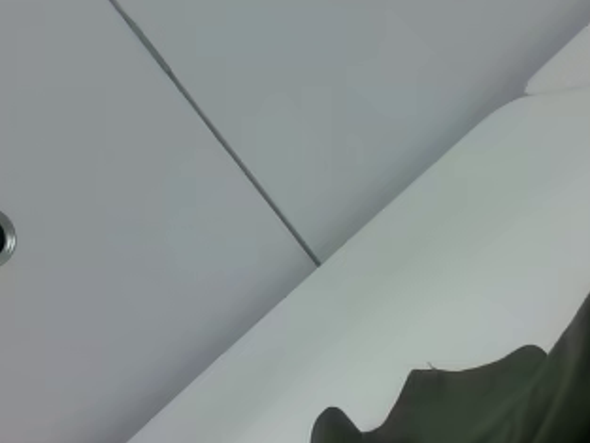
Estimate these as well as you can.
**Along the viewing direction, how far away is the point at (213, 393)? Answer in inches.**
30.6

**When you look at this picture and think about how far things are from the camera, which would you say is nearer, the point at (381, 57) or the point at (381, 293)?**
point at (381, 293)

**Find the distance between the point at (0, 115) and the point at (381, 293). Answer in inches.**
11.4

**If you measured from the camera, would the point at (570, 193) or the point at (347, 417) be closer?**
point at (347, 417)

